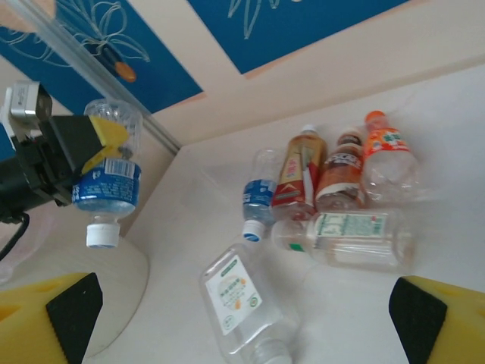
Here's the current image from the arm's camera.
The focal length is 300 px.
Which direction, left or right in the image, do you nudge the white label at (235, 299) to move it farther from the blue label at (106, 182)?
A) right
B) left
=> A
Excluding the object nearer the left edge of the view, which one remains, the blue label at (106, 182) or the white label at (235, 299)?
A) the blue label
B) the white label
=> B
